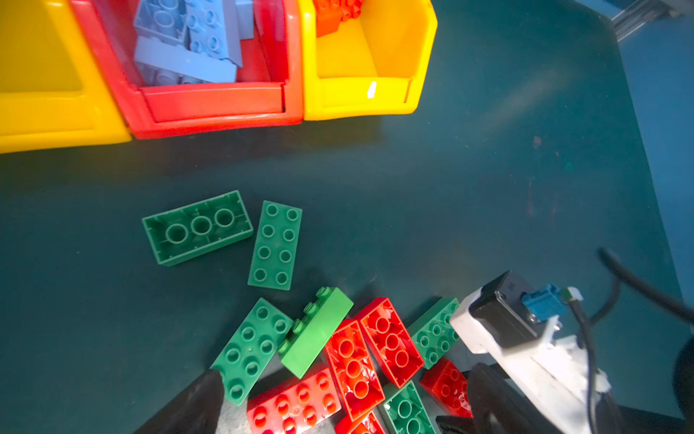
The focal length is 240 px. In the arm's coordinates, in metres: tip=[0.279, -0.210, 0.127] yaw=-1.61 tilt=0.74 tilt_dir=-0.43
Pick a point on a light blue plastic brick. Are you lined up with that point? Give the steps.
Light blue plastic brick: pixel (160, 15)
Where the gripper would land if it went straight down: (300, 332)
Error right in the image ≈ -0.110 m
Error up in the image ≈ 0.214 m
Image right, in the arm's axes = (cos(yaw), sin(yaw)) = (cos(-1.61), sin(-1.61)) = (-0.039, -0.999)
Image up, in the arm's axes = (-sin(yaw), cos(yaw)) = (0.999, -0.039)
Move = error right * image right + error up * image up = -0.110 * (-0.039, -0.999) + 0.214 * (0.999, -0.039) = (0.218, 0.102) m
Target = tip + move = (0.279, -0.210) + (0.218, 0.102) = (0.497, -0.108) m
Distance to move = sqrt(0.218^2 + 0.102^2) = 0.241 m
Lined up (within 0.02 m)? 0.241 >= 0.02, so no
